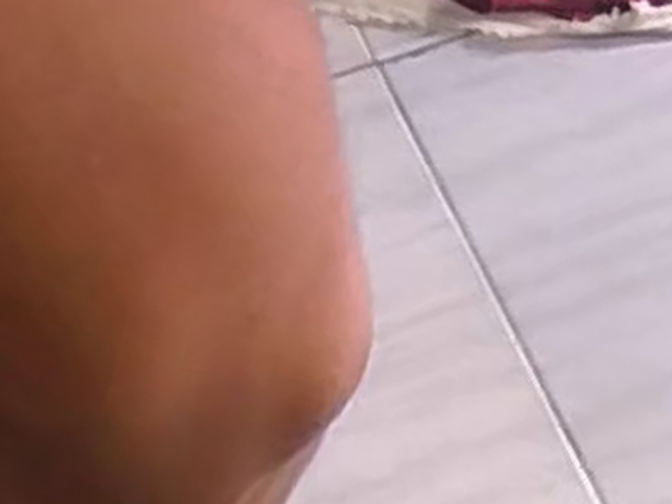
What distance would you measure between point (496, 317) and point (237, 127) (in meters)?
0.516

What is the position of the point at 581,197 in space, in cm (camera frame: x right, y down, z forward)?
(13.8, -3.1, 73.6)

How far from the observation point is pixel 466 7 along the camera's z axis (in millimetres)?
803

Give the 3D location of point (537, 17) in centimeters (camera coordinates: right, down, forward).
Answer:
(12.3, -14.3, 79.4)

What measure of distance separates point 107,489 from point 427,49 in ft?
1.926

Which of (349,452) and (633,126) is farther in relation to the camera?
(633,126)

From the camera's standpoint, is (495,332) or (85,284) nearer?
(85,284)

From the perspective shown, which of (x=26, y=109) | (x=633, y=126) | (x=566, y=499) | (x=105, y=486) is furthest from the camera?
(x=633, y=126)

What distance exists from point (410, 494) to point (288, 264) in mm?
454

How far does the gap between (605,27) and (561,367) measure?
0.227 meters

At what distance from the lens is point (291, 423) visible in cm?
22.6

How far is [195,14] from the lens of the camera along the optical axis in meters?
0.189

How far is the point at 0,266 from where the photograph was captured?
0.636 feet

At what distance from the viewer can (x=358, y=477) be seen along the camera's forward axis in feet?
2.113

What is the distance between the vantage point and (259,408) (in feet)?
0.711

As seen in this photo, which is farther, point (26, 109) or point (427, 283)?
point (427, 283)

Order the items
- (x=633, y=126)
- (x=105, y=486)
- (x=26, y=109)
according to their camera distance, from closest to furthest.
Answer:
(x=26, y=109) < (x=105, y=486) < (x=633, y=126)

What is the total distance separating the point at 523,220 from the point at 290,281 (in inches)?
21.08

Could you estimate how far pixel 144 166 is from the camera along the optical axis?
0.614 feet

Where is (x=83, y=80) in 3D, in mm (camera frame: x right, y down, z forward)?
(-36, -24, 184)

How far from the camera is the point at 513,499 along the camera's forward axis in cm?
64.0

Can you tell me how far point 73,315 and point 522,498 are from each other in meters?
0.474

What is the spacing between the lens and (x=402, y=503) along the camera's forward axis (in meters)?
0.638
